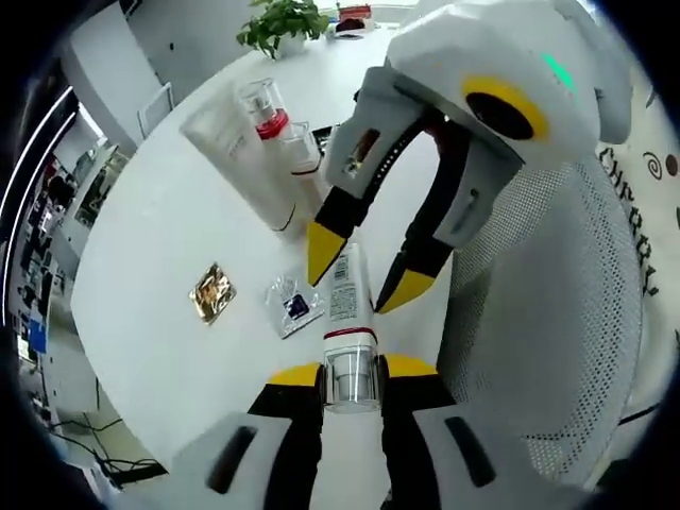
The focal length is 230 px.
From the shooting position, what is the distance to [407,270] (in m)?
0.123

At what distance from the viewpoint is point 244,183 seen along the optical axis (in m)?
0.160

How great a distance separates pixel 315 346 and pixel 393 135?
19.8cm

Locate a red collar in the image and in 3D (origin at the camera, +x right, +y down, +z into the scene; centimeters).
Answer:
(270, 117), at (-6.7, -12.2, 16.5)

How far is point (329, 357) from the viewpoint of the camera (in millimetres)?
112

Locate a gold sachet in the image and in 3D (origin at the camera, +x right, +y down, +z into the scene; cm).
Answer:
(213, 290), at (-17.1, 4.7, 25.2)

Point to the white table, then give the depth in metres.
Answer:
(159, 255), 0.295 metres

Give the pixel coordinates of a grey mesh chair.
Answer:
[553,319]

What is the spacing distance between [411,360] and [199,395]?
0.276 metres

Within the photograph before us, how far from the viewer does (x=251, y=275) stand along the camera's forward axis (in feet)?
0.830

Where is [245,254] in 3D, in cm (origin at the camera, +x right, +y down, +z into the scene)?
(-12.6, 0.0, 26.6)

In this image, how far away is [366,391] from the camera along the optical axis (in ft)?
0.309

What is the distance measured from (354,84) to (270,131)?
1.290ft

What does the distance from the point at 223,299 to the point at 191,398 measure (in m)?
0.153

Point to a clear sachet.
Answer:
(292, 306)

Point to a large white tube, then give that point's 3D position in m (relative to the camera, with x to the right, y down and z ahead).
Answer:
(239, 149), at (-0.080, -0.079, 0.142)

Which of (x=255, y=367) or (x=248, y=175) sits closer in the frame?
(x=248, y=175)

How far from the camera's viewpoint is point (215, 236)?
11.28 inches

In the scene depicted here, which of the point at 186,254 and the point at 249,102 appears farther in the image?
the point at 186,254

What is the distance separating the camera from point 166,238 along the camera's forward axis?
307mm

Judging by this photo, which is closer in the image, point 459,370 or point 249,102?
point 249,102

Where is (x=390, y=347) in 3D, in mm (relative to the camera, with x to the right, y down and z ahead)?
(44, 91, 202)

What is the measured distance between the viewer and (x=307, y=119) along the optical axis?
1.210 feet
